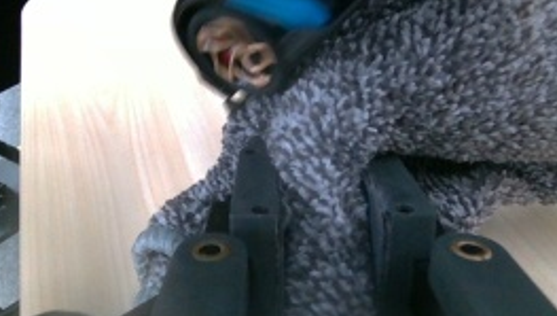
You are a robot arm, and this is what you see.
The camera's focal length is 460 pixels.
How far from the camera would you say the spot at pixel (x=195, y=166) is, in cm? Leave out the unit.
23.2

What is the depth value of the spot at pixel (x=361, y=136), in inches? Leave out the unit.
3.3

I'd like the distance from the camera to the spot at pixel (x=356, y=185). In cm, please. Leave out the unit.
8.6

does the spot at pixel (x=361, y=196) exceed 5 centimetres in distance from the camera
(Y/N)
Y

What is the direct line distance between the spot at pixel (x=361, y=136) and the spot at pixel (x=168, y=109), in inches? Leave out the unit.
7.8

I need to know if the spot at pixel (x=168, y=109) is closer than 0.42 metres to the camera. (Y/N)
Y

